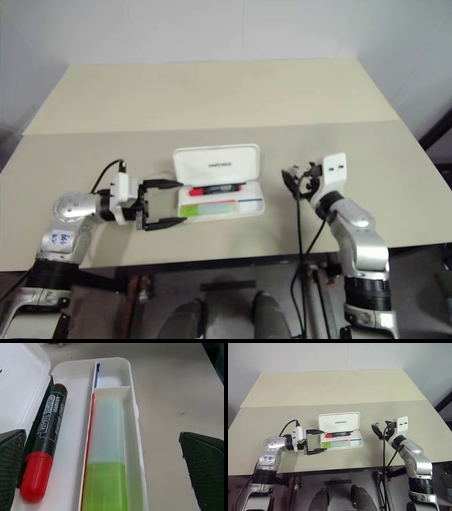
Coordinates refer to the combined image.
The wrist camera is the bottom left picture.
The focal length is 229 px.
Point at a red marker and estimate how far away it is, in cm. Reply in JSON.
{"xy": [44, 441], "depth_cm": 16.4}
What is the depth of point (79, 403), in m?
0.22
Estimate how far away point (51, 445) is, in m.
0.17
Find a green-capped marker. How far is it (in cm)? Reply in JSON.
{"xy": [105, 469], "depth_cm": 14.9}
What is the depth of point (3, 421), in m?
0.17
